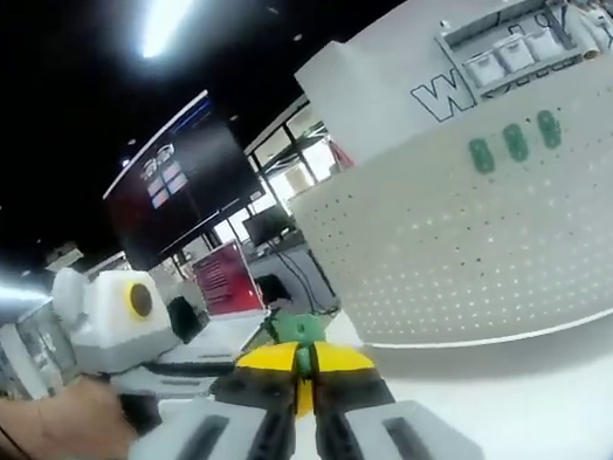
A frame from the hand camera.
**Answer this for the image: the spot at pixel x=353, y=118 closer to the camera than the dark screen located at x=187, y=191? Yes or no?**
No

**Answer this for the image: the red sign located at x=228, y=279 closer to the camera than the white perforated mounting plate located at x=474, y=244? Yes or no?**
No

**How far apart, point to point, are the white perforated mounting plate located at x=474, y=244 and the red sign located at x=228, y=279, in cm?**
The distance is about 70.0 cm.

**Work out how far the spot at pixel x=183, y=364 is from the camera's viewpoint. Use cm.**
That's 12.9 cm.

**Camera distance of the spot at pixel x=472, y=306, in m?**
Around 0.319 m.

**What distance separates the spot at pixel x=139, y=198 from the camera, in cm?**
Around 67.9 cm.

